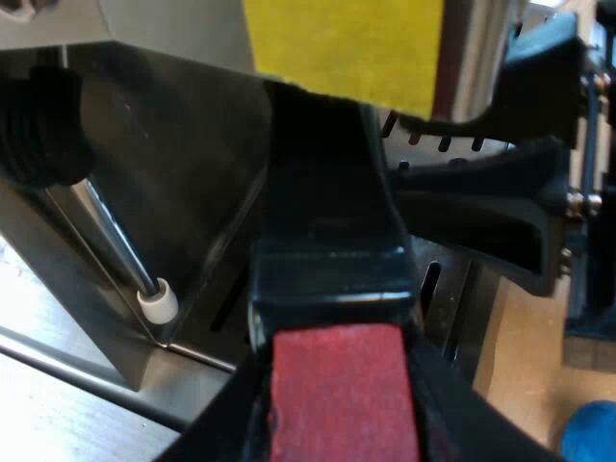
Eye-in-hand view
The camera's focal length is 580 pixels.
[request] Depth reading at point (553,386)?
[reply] Around 285 millimeters.
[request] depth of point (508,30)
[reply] Around 70 millimeters.
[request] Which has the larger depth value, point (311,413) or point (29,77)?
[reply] Point (29,77).
